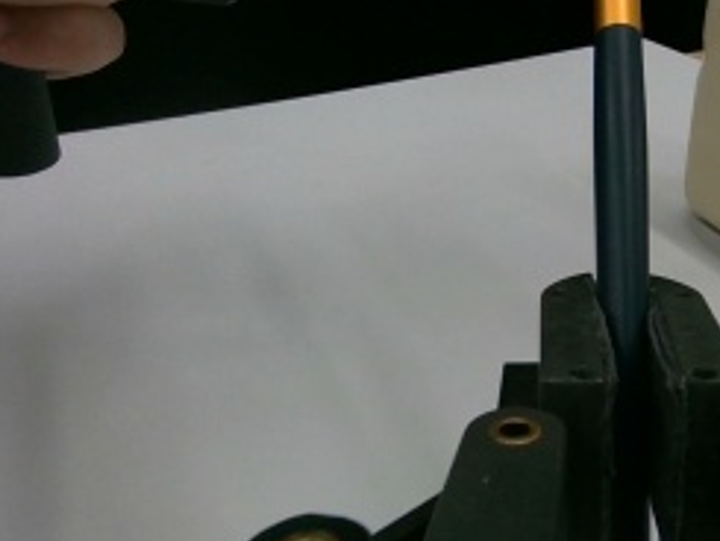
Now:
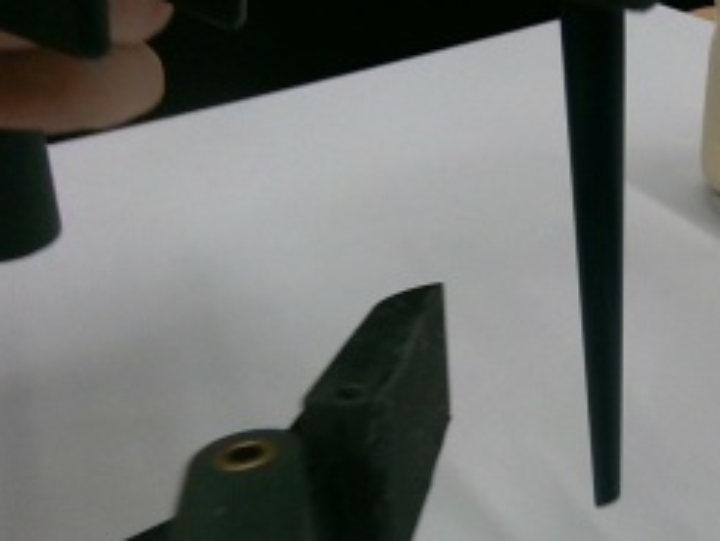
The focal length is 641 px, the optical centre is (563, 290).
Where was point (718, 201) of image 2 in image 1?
[699, 225]
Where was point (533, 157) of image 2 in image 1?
[526, 174]
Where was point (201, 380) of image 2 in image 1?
[192, 357]
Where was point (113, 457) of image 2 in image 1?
[102, 422]
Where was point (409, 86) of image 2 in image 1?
[413, 102]
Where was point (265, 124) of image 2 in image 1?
[272, 128]
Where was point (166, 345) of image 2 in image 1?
[161, 323]
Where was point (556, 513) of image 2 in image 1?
hidden
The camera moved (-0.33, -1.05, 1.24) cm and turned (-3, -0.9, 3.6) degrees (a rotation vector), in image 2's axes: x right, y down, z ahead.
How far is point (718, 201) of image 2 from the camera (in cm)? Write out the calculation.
Same point in image 1: (699, 225)
Lens distortion: small
With the camera's turn undone = (699, 225) rotated by (3, 0.9, -3.6) degrees = (705, 182)
Parallax in y = 182 − 201 = -19 px
Pixels from centre = 182 − 290 = -108 px
Depth = (focal length × move down − pixels from centre × move ahead) / parallax = (641 × (-1.05) − (-108) × 1.24) / (-19) = (-673.05 − (-133.92)) / (-19) = -539.13 / (-19) = 28.4 cm
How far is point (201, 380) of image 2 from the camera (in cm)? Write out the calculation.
Same point in image 1: (192, 357)
Lens distortion: small
With the camera's turn undone = (192, 357) rotated by (3, 0.9, -3.6) degrees = (211, 345)
Parallax in y = 345 − 380 = -35 px
Pixels from centre = 345 − 290 = 55 px
Depth = (focal length × move down − pixels from centre × move ahead) / parallax = (641 × (-1.05) − 55 × 1.24) / (-35) = (-673.05 − 68.2) / (-35) = -741.25 / (-35) = 21.2 cm
